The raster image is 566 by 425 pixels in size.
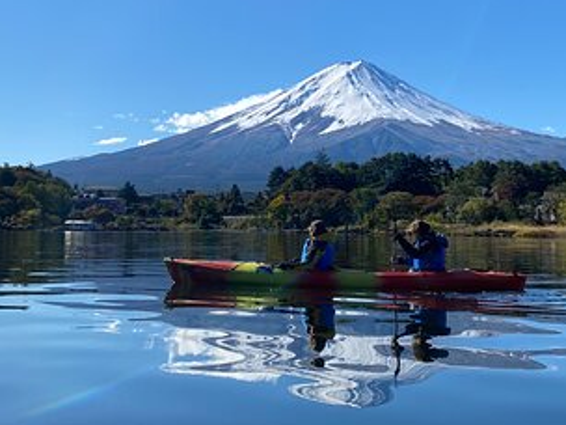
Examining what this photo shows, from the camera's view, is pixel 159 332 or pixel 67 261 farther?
pixel 67 261

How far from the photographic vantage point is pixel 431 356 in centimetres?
1292

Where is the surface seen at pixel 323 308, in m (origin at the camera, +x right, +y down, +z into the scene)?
(0.86, 2.05, 19.54)

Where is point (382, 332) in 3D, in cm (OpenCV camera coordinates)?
(168, 202, 1542)

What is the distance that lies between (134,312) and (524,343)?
26.7 ft

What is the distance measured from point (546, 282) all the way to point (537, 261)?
14.4 m

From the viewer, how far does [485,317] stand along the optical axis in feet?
59.2

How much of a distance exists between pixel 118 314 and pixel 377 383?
8843 millimetres

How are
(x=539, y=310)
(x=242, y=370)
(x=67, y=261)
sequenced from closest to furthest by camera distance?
1. (x=242, y=370)
2. (x=539, y=310)
3. (x=67, y=261)

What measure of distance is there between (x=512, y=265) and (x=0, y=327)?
87.0 feet

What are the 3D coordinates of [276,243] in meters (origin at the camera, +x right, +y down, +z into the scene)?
(-0.56, 2.53, 75.54)

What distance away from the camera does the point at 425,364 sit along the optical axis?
1225 cm

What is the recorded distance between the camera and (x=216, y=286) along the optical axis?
2341 cm

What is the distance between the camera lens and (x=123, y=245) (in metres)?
68.2

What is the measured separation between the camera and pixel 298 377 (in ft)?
36.3

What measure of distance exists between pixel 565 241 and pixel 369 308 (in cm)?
6039

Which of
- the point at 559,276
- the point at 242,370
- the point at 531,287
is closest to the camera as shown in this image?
the point at 242,370

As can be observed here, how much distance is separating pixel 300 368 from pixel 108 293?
12808 millimetres

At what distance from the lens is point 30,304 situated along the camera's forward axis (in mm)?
20390

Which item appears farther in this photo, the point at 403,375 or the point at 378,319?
the point at 378,319

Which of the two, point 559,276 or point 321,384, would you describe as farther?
point 559,276

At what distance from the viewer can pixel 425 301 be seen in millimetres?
21292

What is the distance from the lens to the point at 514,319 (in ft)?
58.8
